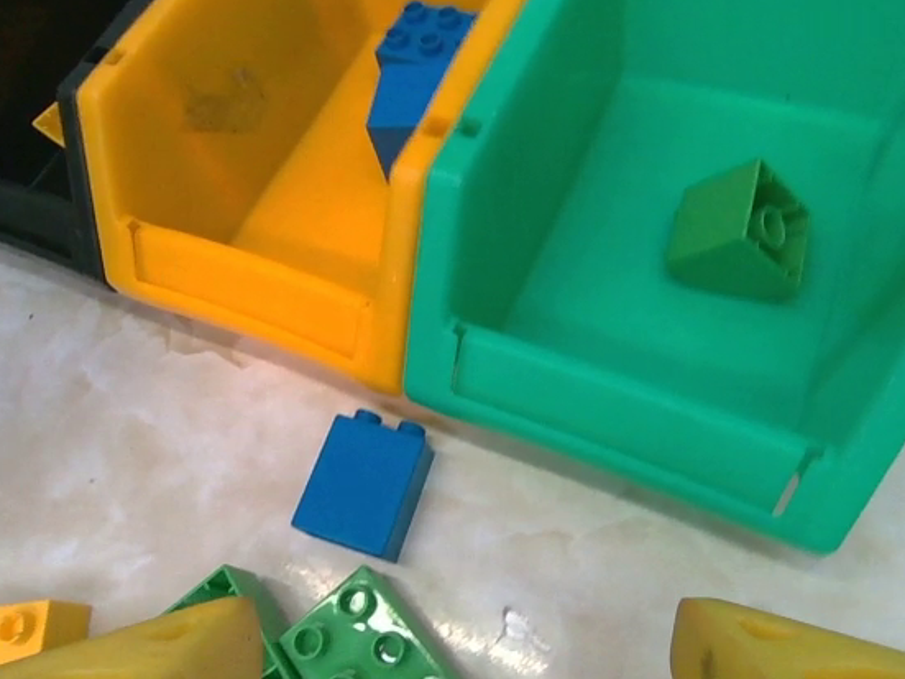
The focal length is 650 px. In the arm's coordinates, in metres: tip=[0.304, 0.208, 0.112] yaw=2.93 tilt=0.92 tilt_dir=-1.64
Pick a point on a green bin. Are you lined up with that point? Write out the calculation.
Green bin: at (628, 421)
Spot straight below the gripper: (534, 667)
Error right in the image ≈ 0.031 m
Error up in the image ≈ 0.056 m
Image right, in the arm's axes = (cos(yaw), sin(yaw)) = (cos(2.93), sin(2.93)) = (-0.978, 0.210)
Image up, in the arm's axes = (-sin(yaw), cos(yaw)) = (-0.210, -0.978)
Move = error right × image right + error up × image up = 0.031 × (-0.978, 0.210) + 0.056 × (-0.210, -0.978) = (-0.042, -0.048) m
Goal = tip + move = (0.304, 0.208) + (-0.042, -0.048) = (0.262, 0.160) m
Length of the move = √((-0.042)² + (-0.048)²) = 0.064 m
Lined up (within 0.02 m)? 0.064 ≥ 0.02, so no
